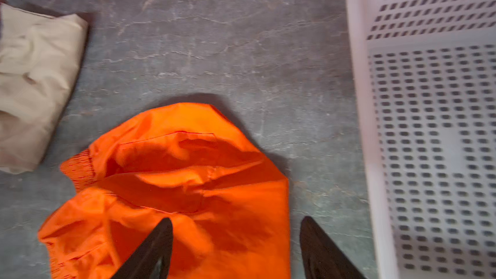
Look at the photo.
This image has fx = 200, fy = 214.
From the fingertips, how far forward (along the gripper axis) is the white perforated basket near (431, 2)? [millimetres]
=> roughly 190 mm
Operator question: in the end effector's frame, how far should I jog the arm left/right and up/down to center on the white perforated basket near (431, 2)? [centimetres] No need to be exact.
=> right: 23 cm and up: 10 cm
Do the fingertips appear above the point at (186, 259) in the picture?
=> yes
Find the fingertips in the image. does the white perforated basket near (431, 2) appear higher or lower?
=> higher
